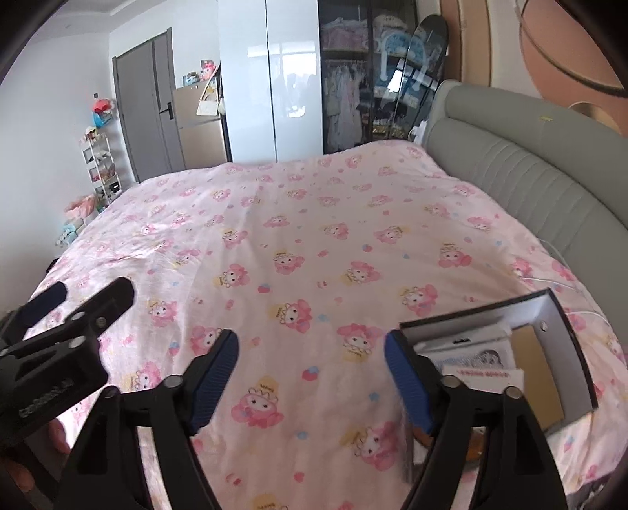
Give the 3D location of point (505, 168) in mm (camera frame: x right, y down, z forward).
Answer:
(651, -336, 561)

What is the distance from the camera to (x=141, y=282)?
56.6 cm

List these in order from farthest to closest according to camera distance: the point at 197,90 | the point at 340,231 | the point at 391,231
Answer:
the point at 197,90 → the point at 340,231 → the point at 391,231

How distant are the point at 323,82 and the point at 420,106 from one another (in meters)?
0.835

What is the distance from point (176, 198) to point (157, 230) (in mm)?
251

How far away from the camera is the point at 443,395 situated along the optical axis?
6.5 centimetres

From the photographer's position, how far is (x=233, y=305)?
53.0 cm

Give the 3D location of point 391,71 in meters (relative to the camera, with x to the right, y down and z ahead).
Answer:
(0.633, -1.553, 1.363)

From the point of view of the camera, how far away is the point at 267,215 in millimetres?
830

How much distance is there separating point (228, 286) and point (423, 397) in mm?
563

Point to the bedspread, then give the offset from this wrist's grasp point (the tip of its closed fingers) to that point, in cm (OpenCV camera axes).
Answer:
(314, 235), offset (0.9, -13.4, 59.2)

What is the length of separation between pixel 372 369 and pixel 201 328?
360 millimetres

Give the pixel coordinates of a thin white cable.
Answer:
[547, 281]

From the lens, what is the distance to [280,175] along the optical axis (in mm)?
1073

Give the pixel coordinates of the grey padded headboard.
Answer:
(529, 164)

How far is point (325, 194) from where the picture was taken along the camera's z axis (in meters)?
0.928

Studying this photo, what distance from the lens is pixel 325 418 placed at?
334 millimetres

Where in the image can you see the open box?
[549, 313]

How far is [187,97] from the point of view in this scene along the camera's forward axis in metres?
1.488

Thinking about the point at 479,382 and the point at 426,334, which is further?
the point at 426,334

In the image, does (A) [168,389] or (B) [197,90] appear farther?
(B) [197,90]
